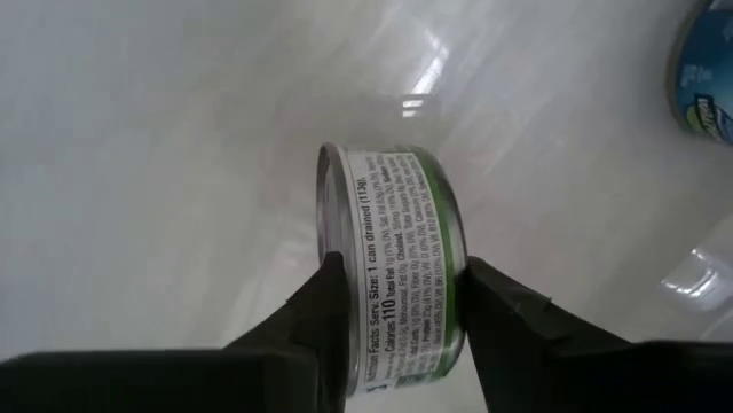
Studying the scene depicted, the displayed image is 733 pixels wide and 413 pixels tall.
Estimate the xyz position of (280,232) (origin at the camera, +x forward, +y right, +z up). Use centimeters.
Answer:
(17.5, -4.3, -1.1)

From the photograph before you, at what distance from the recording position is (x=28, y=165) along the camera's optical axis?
0.493 ft

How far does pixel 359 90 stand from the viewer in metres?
0.16

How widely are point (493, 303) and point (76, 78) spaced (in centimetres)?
16.9

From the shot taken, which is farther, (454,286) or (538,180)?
(538,180)

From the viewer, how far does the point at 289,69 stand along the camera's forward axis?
0.493 ft

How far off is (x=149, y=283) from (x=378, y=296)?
5.37 inches

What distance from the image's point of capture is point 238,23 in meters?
0.14

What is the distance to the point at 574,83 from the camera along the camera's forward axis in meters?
0.17

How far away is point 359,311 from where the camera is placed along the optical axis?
0.09m

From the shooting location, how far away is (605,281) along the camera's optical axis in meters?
0.21

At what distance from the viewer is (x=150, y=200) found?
0.16 meters

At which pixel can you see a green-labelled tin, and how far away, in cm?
[395,252], 9.5 cm

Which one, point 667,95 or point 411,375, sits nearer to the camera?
point 411,375

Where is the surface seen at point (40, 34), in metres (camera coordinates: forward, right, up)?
(0.135, -0.122, 0.064)

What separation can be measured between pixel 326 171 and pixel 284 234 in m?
0.06

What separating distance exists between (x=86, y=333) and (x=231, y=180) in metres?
0.11

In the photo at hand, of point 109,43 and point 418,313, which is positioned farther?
point 109,43
